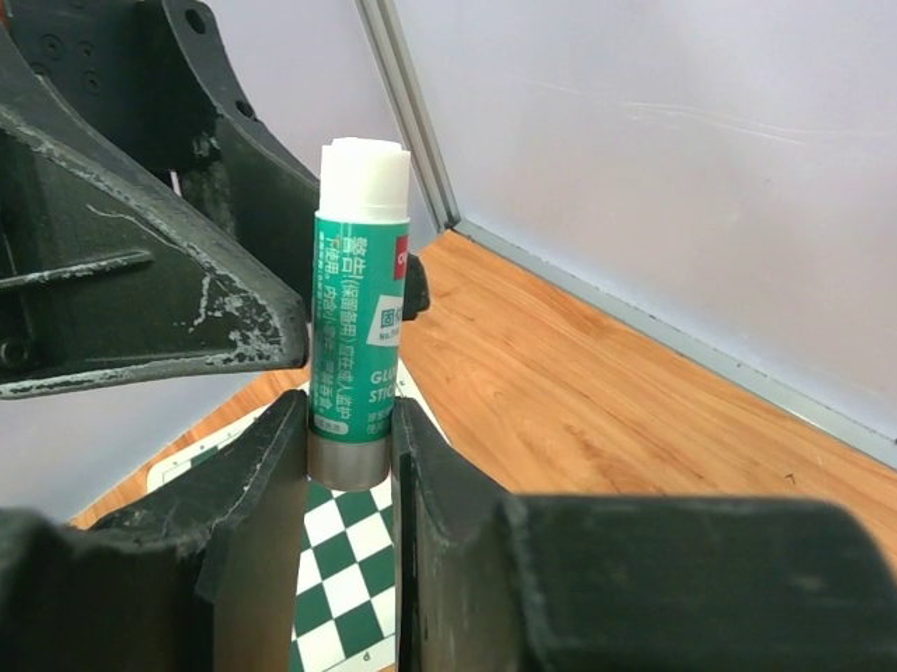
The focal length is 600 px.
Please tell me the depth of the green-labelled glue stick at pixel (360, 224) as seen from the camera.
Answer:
114 mm
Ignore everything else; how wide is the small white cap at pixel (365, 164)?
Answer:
17 mm
